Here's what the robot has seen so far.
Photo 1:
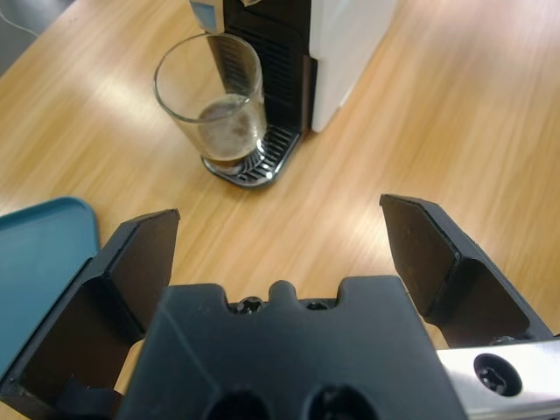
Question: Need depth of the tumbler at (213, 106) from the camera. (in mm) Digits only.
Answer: 228

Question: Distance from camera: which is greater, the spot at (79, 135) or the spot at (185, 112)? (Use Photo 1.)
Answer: spot at (79, 135)

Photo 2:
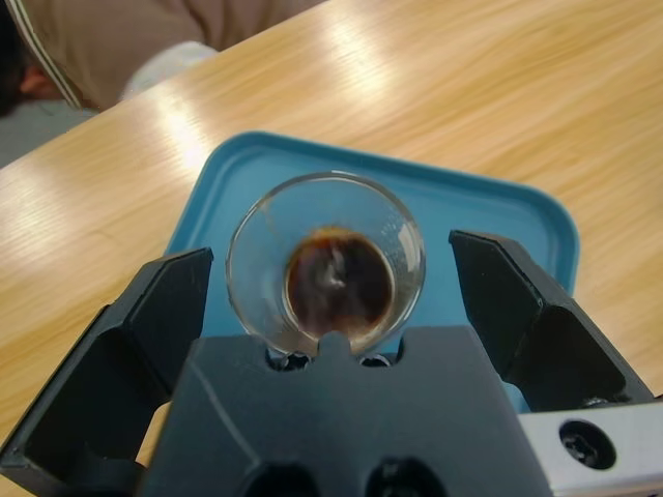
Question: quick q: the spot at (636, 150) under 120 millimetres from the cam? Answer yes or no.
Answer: No

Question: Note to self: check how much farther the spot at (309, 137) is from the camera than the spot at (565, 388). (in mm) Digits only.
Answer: 150

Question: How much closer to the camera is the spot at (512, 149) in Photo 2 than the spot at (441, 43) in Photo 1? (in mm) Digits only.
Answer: 98

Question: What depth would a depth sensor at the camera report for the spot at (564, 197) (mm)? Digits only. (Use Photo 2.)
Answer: 189

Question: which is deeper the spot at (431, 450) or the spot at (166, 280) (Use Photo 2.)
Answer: spot at (166, 280)

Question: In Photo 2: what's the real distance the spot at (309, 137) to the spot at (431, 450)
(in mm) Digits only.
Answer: 219

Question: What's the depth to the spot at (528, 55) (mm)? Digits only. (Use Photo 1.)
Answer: 289

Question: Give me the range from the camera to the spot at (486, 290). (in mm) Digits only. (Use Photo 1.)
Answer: 70

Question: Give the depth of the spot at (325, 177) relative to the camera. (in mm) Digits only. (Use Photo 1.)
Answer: 263

